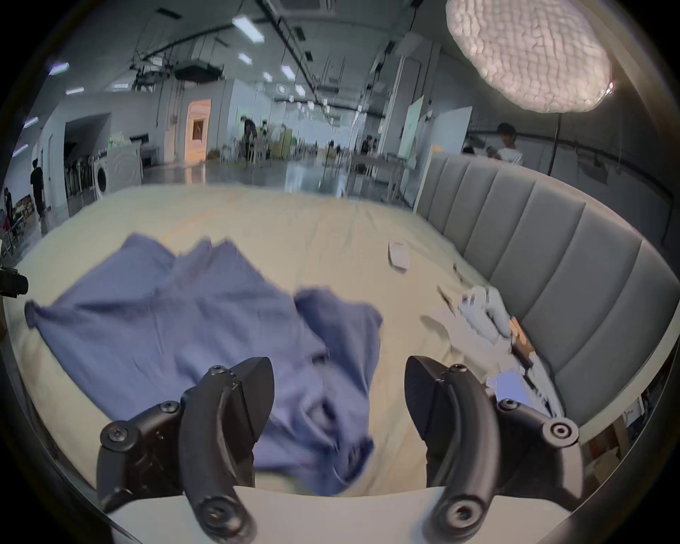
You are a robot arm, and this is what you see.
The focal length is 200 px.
[INFO] depth reading for the point at (x=385, y=210) (m): 0.9
[INFO] the point at (x=372, y=111) camera distance (m): 5.2
[INFO] the point at (x=206, y=137) camera distance (m): 4.8
[INFO] measured distance the point at (x=206, y=137) to the point at (x=242, y=156) (m): 1.8
[INFO] proximity winner the point at (x=399, y=152) vs the point at (x=166, y=219): point at (x=166, y=219)
[INFO] the point at (x=242, y=156) camera depth (m): 5.1
[INFO] depth of the point at (x=510, y=318) (m): 0.4
[INFO] direct distance the point at (x=399, y=152)–the point at (x=510, y=318) (m): 4.3
